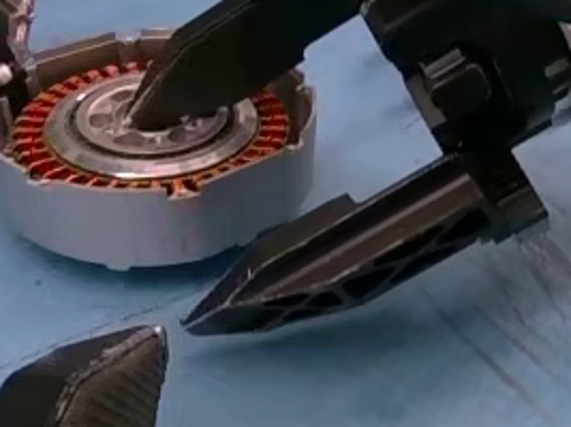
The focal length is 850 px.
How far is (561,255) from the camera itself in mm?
245

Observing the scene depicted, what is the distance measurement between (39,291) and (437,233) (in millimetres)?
107

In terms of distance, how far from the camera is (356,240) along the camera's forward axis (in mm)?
189

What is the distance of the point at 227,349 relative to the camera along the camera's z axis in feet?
0.683

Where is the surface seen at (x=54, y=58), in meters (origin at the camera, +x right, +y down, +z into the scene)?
(-0.070, -0.047, 0.267)

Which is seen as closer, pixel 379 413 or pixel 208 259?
pixel 379 413

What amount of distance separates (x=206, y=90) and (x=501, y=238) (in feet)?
0.307

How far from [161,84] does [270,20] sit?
1.37 inches

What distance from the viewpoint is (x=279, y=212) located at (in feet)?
0.764

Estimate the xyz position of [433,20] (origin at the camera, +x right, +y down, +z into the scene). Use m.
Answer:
(0.032, -0.042, 0.185)

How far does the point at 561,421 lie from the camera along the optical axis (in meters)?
0.192

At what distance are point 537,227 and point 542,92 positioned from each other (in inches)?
1.23

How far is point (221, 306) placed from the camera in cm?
19.5

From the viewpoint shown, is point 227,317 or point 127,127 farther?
point 127,127

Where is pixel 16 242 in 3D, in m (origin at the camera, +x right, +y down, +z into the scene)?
(-0.075, 0.009, 0.241)

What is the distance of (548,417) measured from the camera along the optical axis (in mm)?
193

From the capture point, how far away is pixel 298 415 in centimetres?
19.2

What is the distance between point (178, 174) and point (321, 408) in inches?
2.85

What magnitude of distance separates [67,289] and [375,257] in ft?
0.287

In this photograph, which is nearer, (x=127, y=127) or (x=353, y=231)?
(x=353, y=231)

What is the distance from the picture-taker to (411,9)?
0.614 feet
